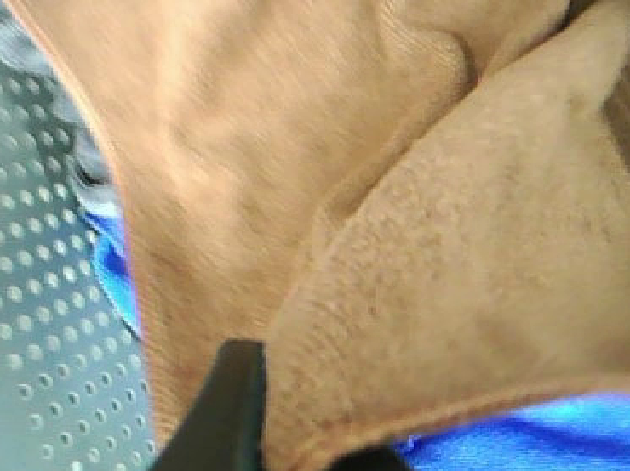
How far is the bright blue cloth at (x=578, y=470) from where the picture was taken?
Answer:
11.1 in
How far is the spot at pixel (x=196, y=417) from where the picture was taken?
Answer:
3.7 in
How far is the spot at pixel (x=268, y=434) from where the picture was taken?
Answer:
3.6 in
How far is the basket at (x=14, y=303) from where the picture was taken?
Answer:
10.9 in
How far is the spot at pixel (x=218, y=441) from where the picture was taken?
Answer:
3.5 in
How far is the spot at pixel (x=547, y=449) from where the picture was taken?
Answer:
11.3 in
